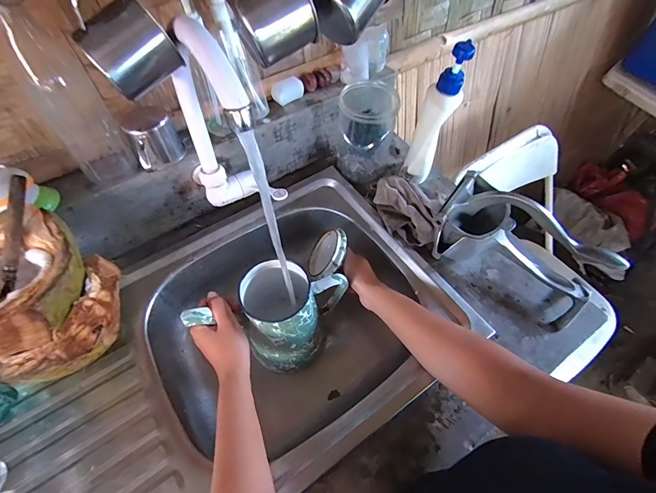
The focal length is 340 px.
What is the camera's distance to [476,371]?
382mm

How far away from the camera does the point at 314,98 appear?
1.954ft

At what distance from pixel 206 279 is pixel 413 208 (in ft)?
1.230

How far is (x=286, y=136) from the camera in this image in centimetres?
59.2

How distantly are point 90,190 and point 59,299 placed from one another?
0.593 feet

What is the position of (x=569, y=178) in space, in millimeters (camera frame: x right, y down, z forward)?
(1037, -290, 1458)

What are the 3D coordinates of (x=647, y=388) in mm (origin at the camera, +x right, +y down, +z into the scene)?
(1101, 488, 1170)

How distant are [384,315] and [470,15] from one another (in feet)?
2.292

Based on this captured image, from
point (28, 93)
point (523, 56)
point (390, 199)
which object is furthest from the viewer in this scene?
point (523, 56)

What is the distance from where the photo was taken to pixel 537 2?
2.662ft

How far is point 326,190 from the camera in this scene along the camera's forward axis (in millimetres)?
630

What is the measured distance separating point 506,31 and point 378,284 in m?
0.742

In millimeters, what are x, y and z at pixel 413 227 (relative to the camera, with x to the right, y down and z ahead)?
(142, -31, 561)

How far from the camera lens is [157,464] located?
0.397 metres

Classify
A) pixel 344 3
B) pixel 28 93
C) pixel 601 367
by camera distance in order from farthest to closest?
pixel 601 367 > pixel 28 93 > pixel 344 3

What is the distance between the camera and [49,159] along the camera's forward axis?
47.9 centimetres

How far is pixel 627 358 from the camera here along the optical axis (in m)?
1.245

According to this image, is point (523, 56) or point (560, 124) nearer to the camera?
point (523, 56)

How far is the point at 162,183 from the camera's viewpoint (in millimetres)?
521

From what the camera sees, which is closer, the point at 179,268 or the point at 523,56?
the point at 179,268

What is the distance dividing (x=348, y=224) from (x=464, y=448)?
1.209 ft

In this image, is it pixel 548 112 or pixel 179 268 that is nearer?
pixel 179 268

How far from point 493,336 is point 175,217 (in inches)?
20.92
